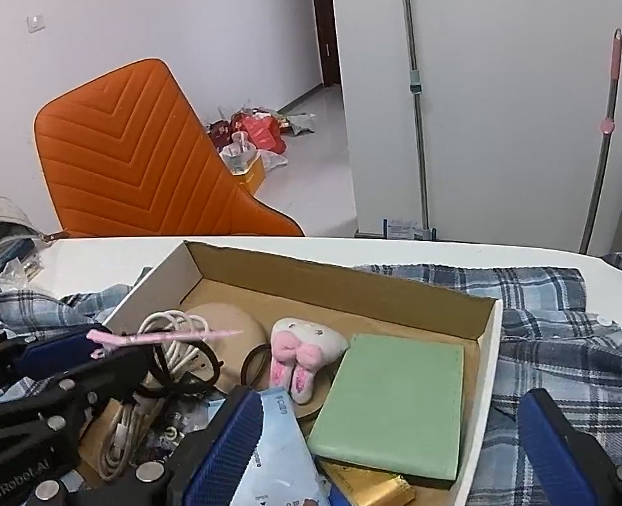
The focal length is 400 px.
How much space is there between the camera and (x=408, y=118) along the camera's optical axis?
1188 mm

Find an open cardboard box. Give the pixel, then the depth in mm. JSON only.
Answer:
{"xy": [478, 391], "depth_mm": 172}

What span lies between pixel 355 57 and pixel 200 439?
1250mm

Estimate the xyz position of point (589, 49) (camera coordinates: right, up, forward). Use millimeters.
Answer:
(743, 607, 805)

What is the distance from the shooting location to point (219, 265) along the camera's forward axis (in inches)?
11.97

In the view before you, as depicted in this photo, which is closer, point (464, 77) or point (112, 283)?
point (112, 283)

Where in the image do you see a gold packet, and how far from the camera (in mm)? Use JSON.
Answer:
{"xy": [375, 501], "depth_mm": 149}

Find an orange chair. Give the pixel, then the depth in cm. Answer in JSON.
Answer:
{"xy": [143, 165], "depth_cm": 83.0}

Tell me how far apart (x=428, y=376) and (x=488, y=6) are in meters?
1.10

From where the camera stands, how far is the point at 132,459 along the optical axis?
0.633 ft

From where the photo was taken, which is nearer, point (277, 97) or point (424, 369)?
point (424, 369)

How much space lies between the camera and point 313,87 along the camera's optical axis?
3.78 metres

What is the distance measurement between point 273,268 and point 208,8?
2.64 meters

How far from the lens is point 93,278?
1.277ft

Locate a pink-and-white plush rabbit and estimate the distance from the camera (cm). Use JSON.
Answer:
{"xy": [301, 349], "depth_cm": 21.8}

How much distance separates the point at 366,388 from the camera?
198 mm

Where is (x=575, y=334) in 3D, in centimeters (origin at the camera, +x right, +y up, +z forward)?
(17.0, -5.1, 21.1)

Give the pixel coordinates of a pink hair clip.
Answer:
(169, 336)

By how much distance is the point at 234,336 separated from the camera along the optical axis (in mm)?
249

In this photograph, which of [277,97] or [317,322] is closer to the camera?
[317,322]

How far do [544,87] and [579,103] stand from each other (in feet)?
0.38

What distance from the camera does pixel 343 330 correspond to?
0.25m

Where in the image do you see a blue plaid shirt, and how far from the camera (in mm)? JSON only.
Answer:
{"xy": [613, 404], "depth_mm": 145}
